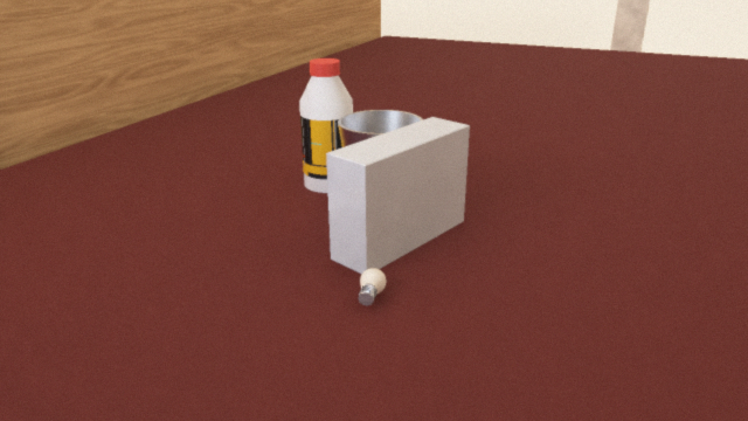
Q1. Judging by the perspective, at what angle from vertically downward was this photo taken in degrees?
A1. 65 degrees

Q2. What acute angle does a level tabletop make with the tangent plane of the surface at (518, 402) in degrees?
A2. 0 degrees

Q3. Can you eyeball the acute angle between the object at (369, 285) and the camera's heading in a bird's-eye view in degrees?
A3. 12 degrees

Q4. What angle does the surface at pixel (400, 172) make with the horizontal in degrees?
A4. 90 degrees

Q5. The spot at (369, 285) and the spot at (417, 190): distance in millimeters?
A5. 100 millimeters

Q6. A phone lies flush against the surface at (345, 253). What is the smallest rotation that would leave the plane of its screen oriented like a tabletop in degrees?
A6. 90 degrees

